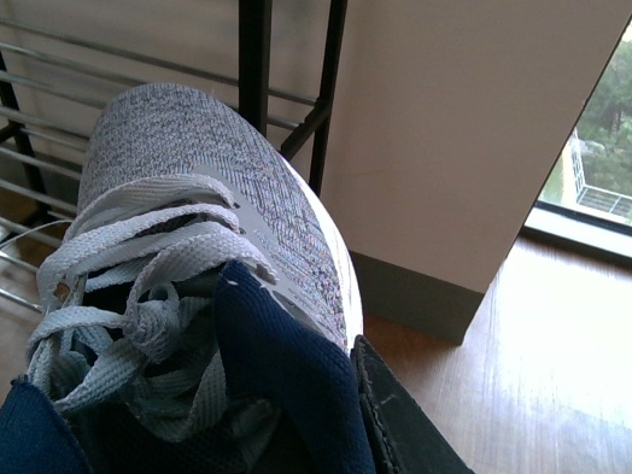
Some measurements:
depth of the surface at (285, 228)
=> 13.2 centimetres.
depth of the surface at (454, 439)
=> 67.0 centimetres.
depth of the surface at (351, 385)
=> 7.1 centimetres.
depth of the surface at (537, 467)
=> 65.0 centimetres.
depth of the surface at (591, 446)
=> 68.6 centimetres.
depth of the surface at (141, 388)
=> 9.4 centimetres.
